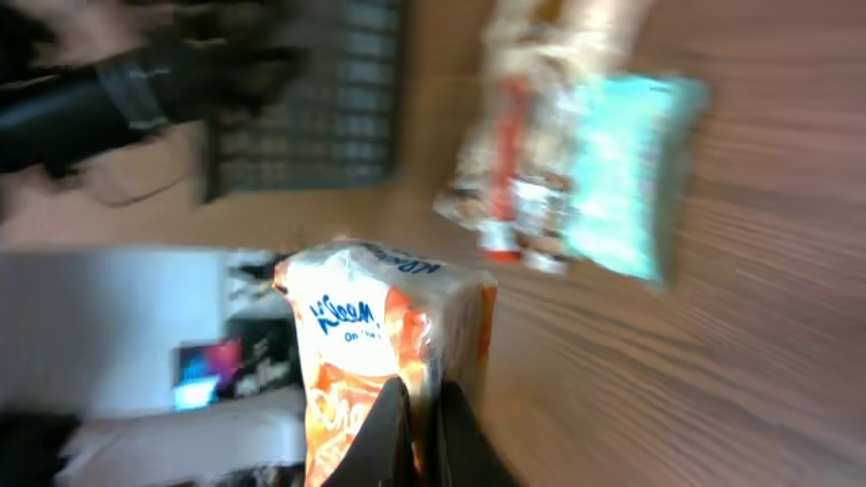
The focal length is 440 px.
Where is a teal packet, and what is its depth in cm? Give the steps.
Position in the image: (629, 171)
Edges: (600, 266), (646, 78)
Size in the image = sqrt((646 - 600)^2 + (266 - 78)^2) = 194 px
Actual size: about 12.1 cm
Depth = focal length * actual size / size in the image = 440 * 12.1 / 194 = 27.4 cm
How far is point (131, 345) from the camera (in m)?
3.274
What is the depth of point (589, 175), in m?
0.295
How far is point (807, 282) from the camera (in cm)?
20.2
